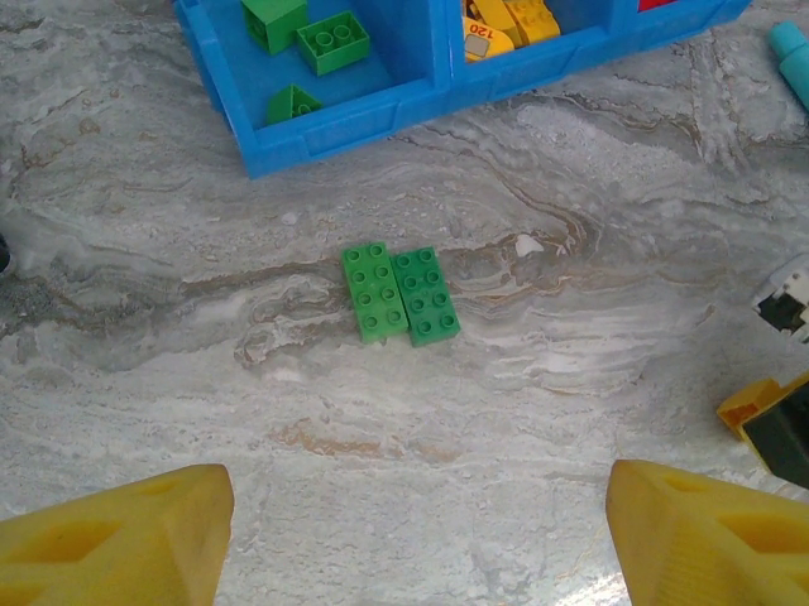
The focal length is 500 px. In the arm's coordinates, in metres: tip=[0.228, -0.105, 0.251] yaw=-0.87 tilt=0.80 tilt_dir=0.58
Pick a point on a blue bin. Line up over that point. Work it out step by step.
Blue bin: pixel (341, 120)
Where the gripper would land: (373, 485)
Gap right in the image ≈ -0.030 m
Gap up in the image ≈ 0.230 m
Image right, in the arm's axes = (cos(yaw), sin(yaw)) = (cos(-0.87), sin(-0.87)) = (0.645, -0.764)
Image up, in the arm's axes = (-sin(yaw), cos(yaw)) = (0.764, 0.645)
Move = gap right × image right + gap up × image up = -0.030 × (0.645, -0.764) + 0.230 × (0.764, 0.645) = (0.156, 0.171) m
New position = tip + move = (0.228, -0.105) + (0.156, 0.171) = (0.384, 0.066) m
Length of the move = √(0.156² + 0.171²) = 0.231 m
Lined up to begin with (within 0.02 m)? 0.231 ≥ 0.02, so no
